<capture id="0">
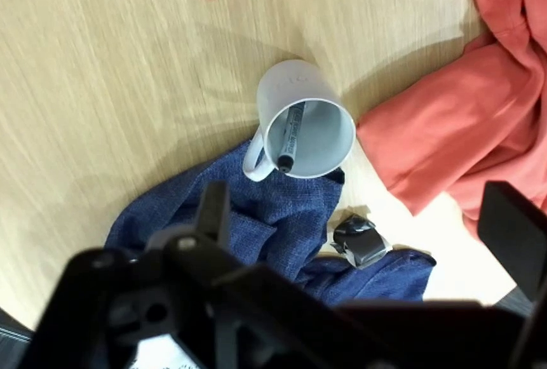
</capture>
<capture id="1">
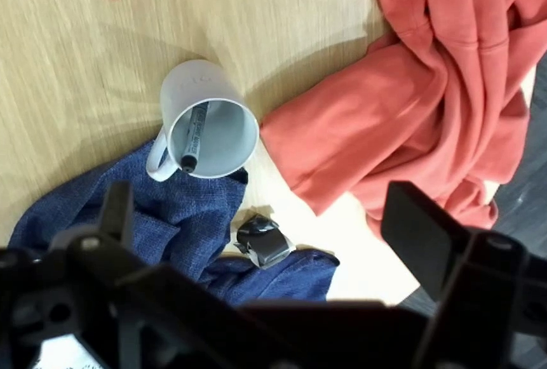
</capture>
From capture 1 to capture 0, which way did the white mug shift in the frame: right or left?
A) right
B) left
A) right
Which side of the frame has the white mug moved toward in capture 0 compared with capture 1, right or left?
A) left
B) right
B) right
